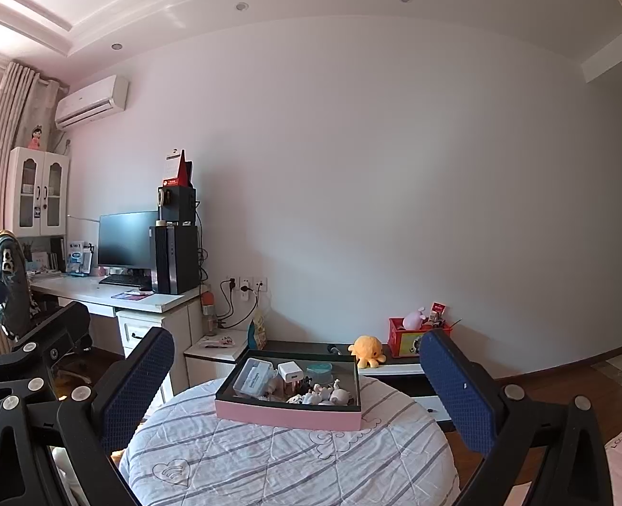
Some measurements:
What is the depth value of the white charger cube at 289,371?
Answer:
~22.7 inches.
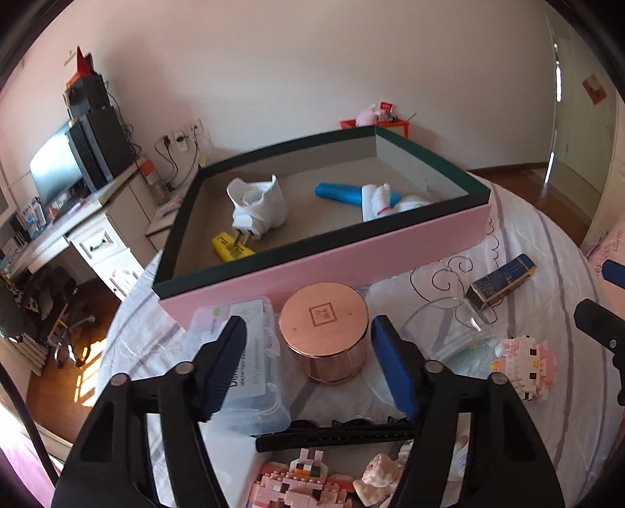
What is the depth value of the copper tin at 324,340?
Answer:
~4.4 inches.
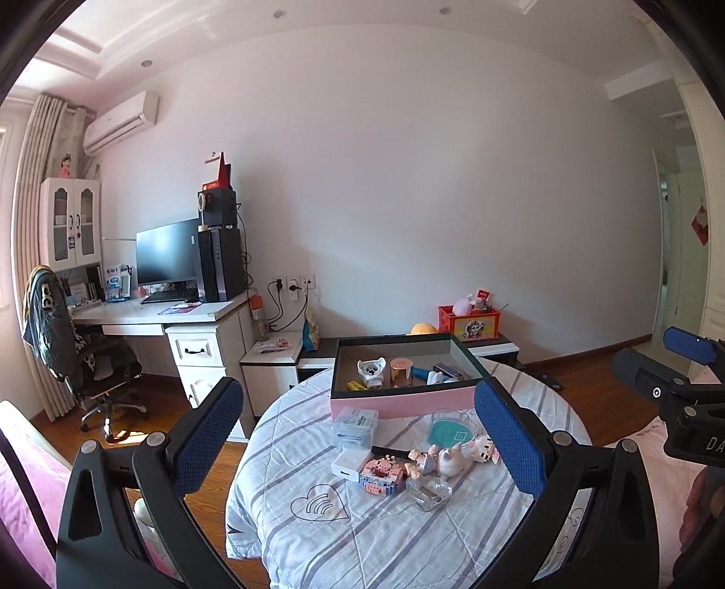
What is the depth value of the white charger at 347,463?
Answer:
~12.4 inches.
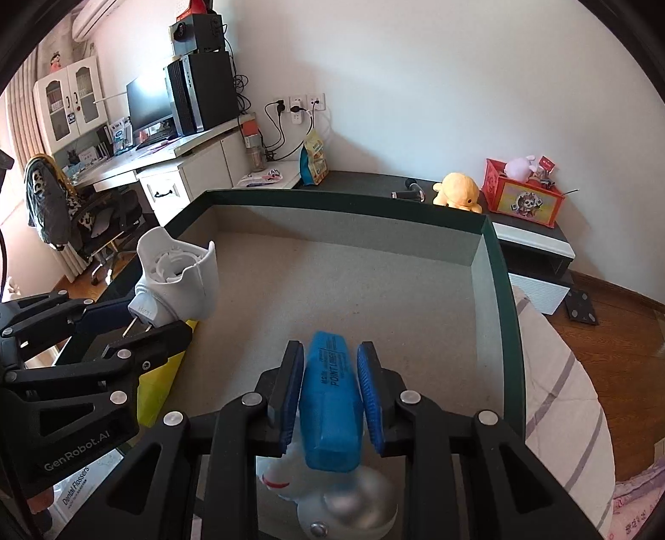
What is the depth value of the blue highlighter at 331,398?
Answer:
~3.5 inches.
